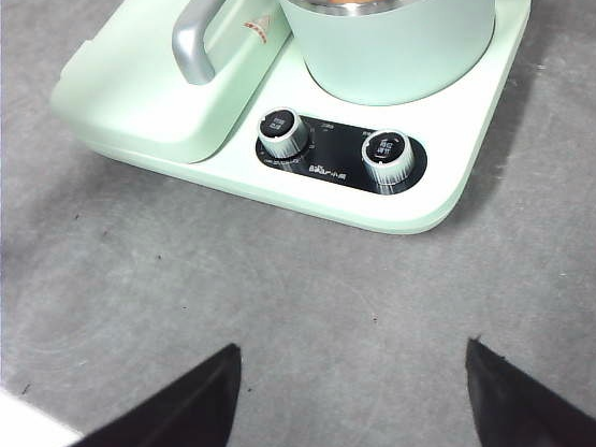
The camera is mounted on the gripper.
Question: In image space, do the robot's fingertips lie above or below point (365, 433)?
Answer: The robot's fingertips appear above point (365, 433) in the photo.

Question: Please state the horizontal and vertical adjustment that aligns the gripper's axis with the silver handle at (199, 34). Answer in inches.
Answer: Go 4.3 in left and 3.3 in up.

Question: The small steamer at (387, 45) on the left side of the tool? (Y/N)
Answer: N

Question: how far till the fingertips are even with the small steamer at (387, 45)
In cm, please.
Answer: I'd say 23.5 cm.

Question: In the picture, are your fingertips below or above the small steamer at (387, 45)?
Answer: In the picture, the fingertips are below the small steamer at (387, 45).

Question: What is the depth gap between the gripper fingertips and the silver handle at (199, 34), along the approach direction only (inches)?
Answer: That'd be 10.8 in.

